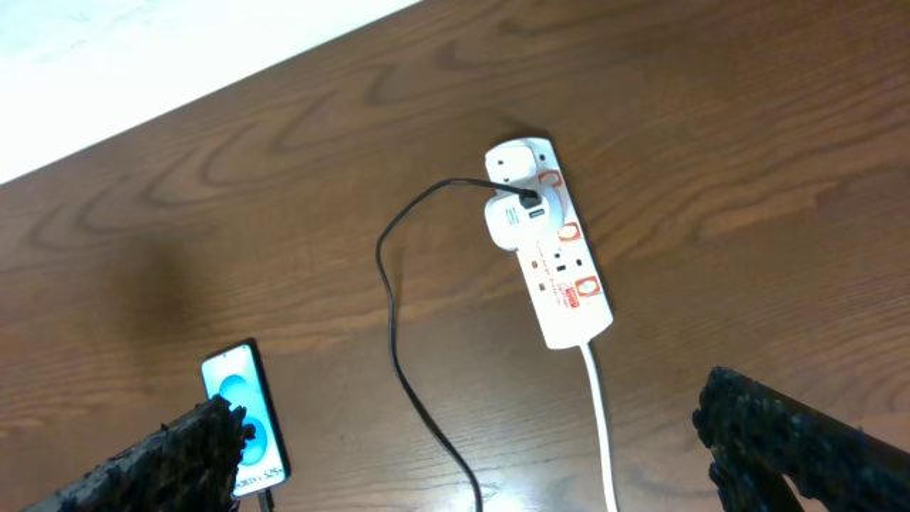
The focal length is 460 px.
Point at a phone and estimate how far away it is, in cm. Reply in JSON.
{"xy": [232, 367], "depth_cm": 52.6}
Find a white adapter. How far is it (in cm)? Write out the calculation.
Pixel: (535, 226)
Endpoints: (504, 142), (578, 345)
Size in pixels = sqrt((578 - 504)^2 + (345 - 142)^2) = 216 px
Actual size ≈ 20.7 cm
Distance from the camera = focal length * actual size / size in pixels = 460 * 20.7 / 216 = 44.1 cm
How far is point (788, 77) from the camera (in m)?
0.428
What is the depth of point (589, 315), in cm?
42.2
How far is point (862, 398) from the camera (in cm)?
38.3
